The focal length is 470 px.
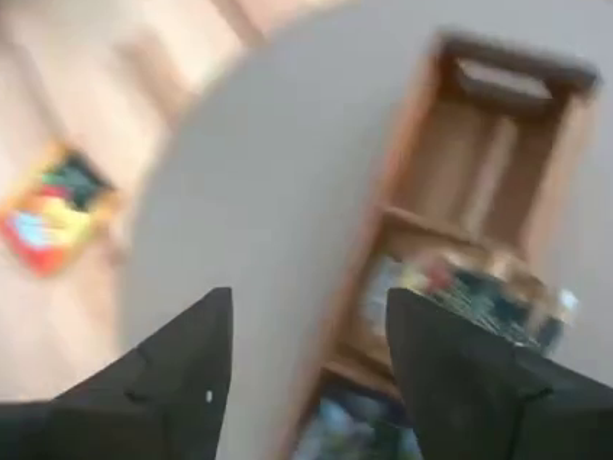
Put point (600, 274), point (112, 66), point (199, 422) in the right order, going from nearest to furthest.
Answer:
point (199, 422) → point (600, 274) → point (112, 66)

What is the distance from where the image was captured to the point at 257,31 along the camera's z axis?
0.30m

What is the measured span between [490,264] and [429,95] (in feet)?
0.29

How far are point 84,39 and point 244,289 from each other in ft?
0.69

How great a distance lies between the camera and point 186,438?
6.4 centimetres

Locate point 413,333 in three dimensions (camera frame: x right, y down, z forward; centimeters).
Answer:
(2.0, 2.0, 9.3)

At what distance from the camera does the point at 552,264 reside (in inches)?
10.04

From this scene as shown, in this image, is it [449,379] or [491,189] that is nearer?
[449,379]

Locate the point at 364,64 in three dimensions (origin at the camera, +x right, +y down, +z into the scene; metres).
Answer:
(0.034, -0.099, 0.285)

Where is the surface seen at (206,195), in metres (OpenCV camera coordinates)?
(-0.062, -0.021, 0.287)

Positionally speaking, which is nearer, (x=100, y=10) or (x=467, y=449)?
(x=467, y=449)

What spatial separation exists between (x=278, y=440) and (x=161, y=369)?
16.6 centimetres

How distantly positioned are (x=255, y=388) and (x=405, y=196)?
0.13 metres

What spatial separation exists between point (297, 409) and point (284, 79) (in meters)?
0.19

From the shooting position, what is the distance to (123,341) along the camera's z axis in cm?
28.0

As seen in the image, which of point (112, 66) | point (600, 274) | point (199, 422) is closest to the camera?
point (199, 422)

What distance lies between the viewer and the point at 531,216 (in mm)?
214

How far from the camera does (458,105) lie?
259 millimetres

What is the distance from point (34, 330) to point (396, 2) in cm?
30.7

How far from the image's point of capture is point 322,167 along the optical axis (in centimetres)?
27.9

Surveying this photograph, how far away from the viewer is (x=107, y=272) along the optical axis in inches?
11.36

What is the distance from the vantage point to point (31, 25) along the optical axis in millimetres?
327
